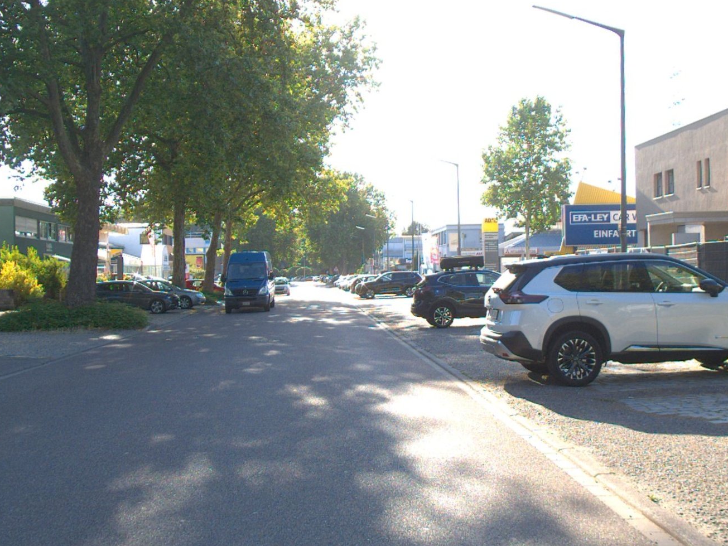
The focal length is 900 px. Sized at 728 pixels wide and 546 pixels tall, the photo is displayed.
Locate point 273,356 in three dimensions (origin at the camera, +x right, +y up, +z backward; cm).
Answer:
(-165, -144, -1627)

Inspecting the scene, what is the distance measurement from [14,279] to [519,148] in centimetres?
4142

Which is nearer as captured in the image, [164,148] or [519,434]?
[519,434]

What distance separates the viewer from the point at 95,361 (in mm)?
16107

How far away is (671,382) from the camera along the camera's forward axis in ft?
38.0

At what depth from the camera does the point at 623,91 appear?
27.7m

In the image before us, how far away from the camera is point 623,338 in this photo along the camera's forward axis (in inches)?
484

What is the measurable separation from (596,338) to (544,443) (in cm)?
476

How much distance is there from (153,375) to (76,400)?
8.44ft

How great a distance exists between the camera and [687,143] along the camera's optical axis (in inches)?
1717

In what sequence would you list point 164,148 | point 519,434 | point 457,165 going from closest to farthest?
1. point 519,434
2. point 164,148
3. point 457,165

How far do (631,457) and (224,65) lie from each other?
21.8 meters

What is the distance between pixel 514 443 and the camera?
7.67 metres

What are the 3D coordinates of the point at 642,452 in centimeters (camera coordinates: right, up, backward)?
(223, -137, -728)

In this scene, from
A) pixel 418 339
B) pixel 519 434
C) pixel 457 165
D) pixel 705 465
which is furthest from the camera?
pixel 457 165

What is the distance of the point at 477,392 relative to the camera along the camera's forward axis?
11.1 meters

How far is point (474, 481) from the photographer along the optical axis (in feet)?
20.6

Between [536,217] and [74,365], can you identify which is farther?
[536,217]

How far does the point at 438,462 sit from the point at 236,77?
70.6 feet

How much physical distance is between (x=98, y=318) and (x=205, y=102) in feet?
23.9

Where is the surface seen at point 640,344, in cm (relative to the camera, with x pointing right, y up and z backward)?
(375, -93, -1232)

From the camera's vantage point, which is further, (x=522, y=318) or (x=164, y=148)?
(x=164, y=148)

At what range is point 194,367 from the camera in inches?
550
